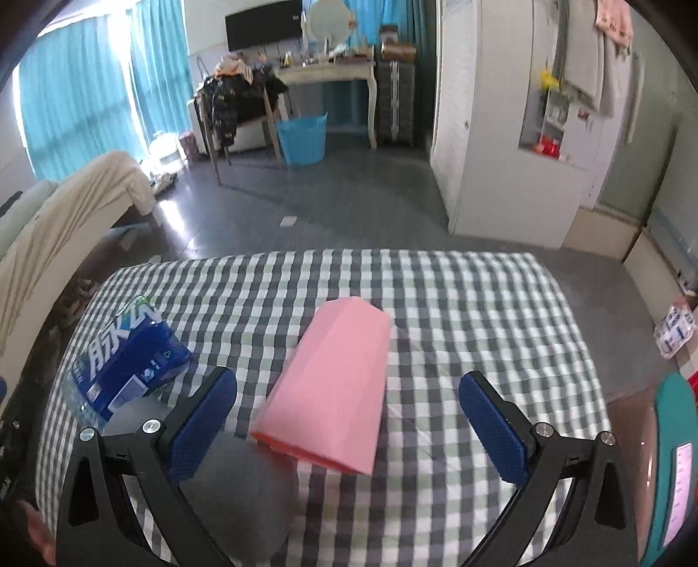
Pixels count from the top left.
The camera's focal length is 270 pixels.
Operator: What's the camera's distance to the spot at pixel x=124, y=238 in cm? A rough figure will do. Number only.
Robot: 120
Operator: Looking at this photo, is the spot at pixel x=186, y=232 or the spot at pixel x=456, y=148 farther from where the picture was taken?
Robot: spot at pixel x=186, y=232
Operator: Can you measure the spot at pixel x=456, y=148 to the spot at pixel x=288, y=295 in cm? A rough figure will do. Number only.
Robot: 109
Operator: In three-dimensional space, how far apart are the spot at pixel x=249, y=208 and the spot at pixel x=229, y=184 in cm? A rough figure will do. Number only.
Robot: 48
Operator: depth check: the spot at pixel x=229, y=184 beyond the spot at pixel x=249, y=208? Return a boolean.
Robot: True
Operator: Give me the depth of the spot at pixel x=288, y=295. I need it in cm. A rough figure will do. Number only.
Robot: 23
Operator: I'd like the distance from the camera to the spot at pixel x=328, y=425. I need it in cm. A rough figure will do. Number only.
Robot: 11
